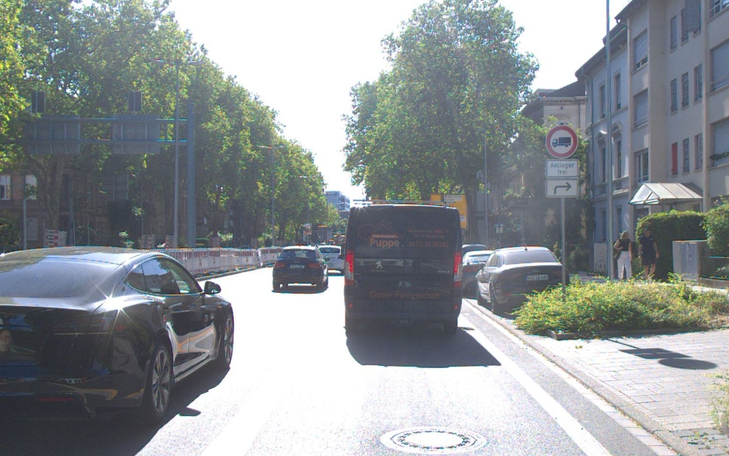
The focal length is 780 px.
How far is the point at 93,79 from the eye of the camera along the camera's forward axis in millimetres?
45940

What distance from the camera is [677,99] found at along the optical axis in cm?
3570

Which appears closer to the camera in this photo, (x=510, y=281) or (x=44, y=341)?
(x=44, y=341)

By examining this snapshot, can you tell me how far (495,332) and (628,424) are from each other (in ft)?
24.3

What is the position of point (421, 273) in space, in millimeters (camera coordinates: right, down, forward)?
(941, 712, 12803)

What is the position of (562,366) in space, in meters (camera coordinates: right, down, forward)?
(2.56, 1.71, 9.93)

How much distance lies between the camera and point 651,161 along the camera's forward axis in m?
37.0

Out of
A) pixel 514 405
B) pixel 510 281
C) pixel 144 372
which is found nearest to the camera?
pixel 144 372

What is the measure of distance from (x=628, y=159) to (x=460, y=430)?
120ft

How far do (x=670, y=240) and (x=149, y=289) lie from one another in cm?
2322

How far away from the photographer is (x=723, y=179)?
29170 mm

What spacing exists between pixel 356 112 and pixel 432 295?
64.8 metres

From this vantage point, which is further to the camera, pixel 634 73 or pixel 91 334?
pixel 634 73

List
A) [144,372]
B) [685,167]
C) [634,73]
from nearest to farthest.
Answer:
1. [144,372]
2. [685,167]
3. [634,73]

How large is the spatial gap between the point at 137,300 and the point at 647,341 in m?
7.87

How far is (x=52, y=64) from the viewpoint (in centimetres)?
4385

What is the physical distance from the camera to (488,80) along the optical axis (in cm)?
4943

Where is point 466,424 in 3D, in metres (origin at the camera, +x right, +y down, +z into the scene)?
(0.87, 1.61, 6.64)

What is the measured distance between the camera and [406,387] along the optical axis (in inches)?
332

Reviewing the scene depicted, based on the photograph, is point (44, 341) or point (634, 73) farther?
point (634, 73)

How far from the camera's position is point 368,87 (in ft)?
233

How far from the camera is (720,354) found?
1008 centimetres

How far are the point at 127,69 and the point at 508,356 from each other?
47.0 meters
